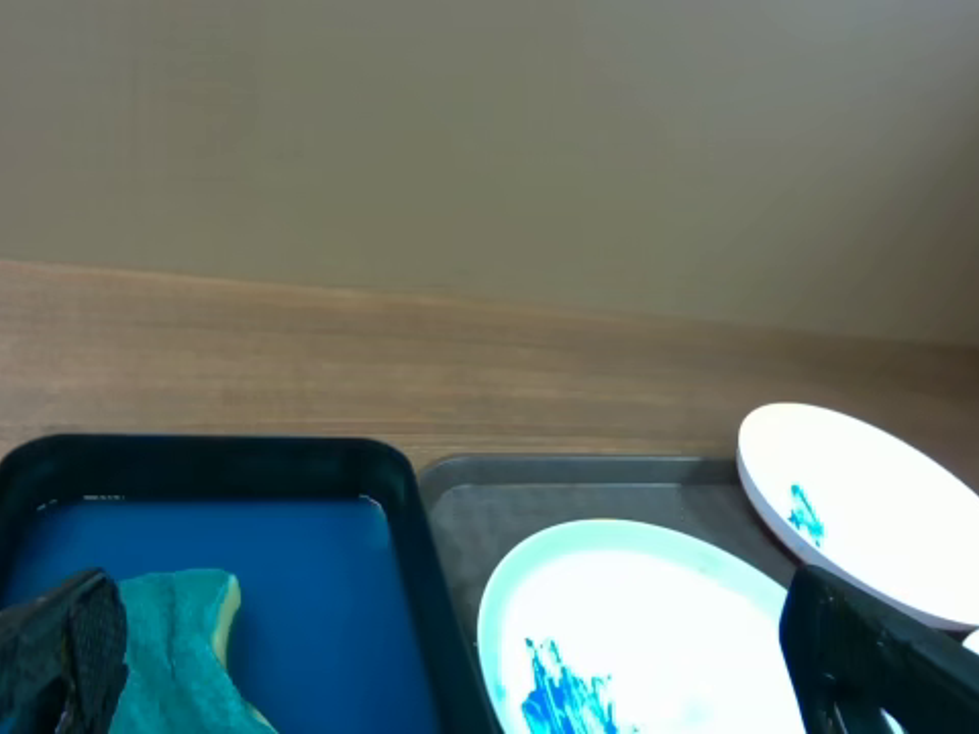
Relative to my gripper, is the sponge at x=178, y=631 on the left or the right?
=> left
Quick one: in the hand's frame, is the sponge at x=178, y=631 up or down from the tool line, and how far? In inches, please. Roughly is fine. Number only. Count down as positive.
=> 5
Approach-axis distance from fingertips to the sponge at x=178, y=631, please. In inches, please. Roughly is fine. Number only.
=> 4
